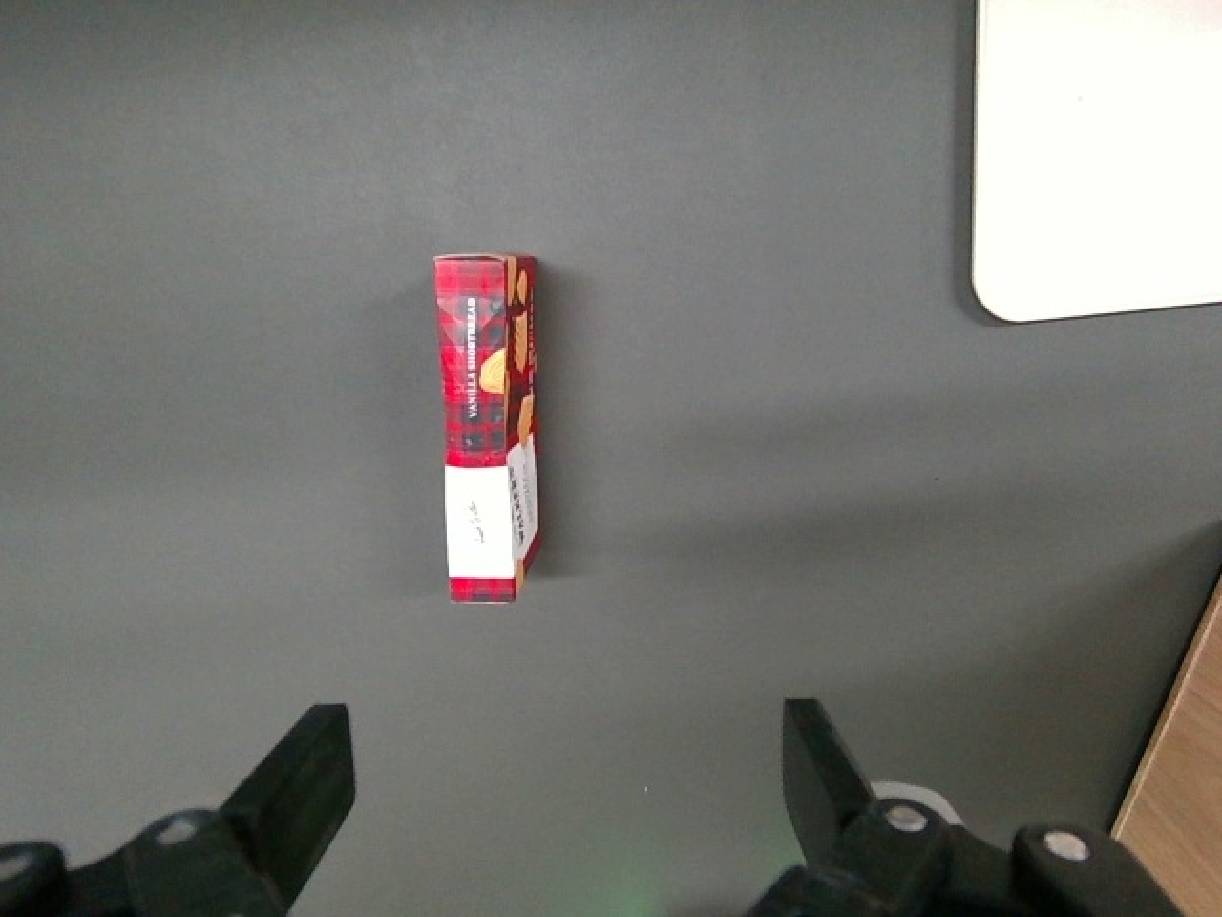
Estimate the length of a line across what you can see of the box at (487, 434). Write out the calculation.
True size ≈ 20.9 cm
Endpoints: (484, 254), (491, 600)
Size in the image = √((491 - 484)² + (600 - 254)²) = 346 px
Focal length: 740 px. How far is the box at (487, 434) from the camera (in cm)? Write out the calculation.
Depth = focal length × true size / size in the image = 740 × 20.9 / 346 = 44.7 cm
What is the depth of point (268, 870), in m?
0.114
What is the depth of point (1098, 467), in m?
0.534
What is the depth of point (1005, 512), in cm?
54.6
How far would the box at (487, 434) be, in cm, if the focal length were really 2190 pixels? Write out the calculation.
Depth = focal length × true size / size in the image = 2190 × 20.9 / 346 = 132.3 cm
